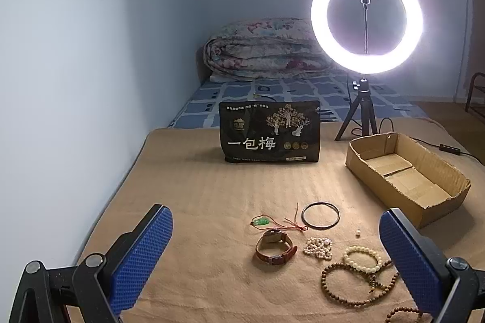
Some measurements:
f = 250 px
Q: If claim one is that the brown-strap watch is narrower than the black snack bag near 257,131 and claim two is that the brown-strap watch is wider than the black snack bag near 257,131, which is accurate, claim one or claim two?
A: claim one
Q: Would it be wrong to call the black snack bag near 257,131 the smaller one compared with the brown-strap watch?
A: yes
